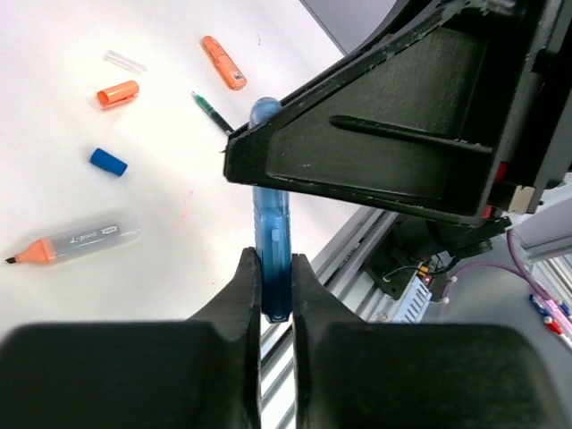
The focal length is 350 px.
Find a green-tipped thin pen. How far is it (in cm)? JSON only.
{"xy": [211, 109], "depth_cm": 43.5}
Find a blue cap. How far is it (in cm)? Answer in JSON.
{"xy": [108, 162], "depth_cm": 33.7}
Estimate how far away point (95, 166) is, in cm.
33.9
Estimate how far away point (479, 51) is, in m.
0.104
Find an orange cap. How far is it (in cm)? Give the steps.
Position in the image: (118, 92)
Opposite edges: (98, 101), (139, 88)
Apparent size = sqrt((139 - 98)^2 + (101 - 88)^2) = 43 px
Real size: about 4.4 cm
Depth = focal length * real size / apparent size = 350 * 4.4 / 43 = 35.8 cm
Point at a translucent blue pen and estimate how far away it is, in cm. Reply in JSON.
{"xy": [271, 214], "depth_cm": 12.3}
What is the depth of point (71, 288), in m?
0.291
